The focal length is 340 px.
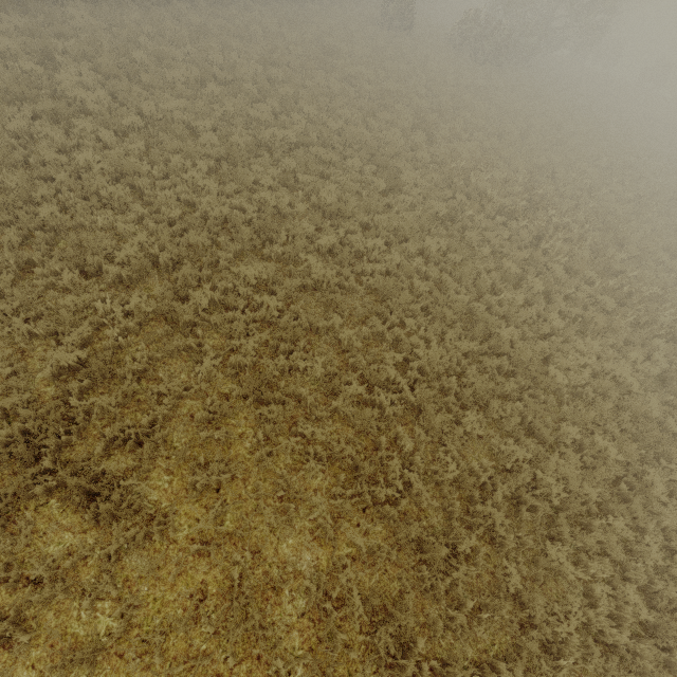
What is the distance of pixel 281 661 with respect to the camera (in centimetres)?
438

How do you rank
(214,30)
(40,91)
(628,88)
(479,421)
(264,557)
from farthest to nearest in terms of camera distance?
(628,88), (214,30), (40,91), (479,421), (264,557)

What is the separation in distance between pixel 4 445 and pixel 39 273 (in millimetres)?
3512

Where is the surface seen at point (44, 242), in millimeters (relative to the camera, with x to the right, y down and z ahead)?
(-6331, -2065, 7301)

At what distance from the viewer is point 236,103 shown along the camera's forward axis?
477 inches

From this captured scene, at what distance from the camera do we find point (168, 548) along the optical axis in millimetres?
4941

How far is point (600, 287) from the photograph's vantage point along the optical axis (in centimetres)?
1127

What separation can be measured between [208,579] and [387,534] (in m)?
2.86

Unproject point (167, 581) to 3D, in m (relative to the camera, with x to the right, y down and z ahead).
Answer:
(-2.31, 3.29, 4.58)

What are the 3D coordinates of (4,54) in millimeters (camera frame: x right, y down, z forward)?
(-10452, -8895, 10602)

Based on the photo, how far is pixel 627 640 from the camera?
5.51m

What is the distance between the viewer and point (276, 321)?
7.70 metres

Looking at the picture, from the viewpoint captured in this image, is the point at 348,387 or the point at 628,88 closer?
the point at 348,387

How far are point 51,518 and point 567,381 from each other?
409 inches

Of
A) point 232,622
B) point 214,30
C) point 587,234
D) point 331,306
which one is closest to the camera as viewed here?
point 232,622

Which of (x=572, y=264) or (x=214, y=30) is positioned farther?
(x=214, y=30)

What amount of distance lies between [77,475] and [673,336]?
16.3 metres

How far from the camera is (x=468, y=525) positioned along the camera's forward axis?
6.22 m

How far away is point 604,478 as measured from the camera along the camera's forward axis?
24.5 feet

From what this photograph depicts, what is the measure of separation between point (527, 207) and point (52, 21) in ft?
65.6

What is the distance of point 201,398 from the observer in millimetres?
6348

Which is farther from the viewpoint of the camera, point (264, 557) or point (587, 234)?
point (587, 234)

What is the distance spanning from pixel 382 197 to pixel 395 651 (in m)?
11.6
